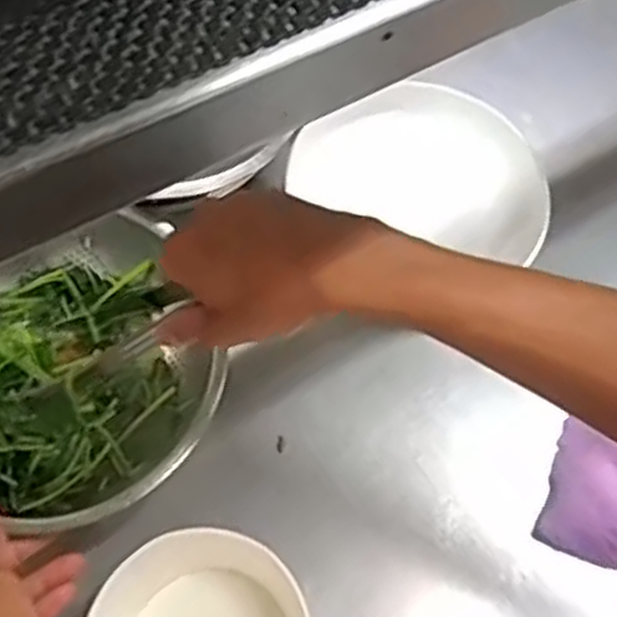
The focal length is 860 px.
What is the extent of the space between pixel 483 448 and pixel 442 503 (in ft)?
0.165

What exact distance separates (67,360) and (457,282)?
362 mm

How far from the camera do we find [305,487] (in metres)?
0.663

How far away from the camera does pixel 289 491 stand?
26.22 inches

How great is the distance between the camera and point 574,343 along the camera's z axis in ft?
1.286

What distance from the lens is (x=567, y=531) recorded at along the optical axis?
632 mm

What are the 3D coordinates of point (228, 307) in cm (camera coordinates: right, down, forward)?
(-3.9, -0.2, 43.3)

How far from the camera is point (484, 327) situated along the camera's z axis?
39.8 cm

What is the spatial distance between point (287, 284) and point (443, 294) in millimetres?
73

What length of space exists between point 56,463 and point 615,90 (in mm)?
632

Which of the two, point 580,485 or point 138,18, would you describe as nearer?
point 138,18

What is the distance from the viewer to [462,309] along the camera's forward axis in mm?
396

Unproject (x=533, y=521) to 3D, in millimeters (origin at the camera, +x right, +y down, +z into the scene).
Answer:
(167, 155, 650)

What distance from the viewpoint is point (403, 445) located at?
2.165ft

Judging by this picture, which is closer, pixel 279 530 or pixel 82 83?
pixel 82 83

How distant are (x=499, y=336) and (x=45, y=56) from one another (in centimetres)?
25.3

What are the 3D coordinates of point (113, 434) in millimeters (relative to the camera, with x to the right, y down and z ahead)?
(-134, 85, 623)

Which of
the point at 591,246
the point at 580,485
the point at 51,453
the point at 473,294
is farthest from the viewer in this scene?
the point at 591,246

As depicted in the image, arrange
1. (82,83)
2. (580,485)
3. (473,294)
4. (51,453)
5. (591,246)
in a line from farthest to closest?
(591,246) → (580,485) → (51,453) → (473,294) → (82,83)

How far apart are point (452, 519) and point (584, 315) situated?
302mm

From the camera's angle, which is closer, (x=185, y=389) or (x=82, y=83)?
(x=82, y=83)

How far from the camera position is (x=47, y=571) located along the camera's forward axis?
0.554 metres

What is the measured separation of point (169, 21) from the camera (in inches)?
8.57
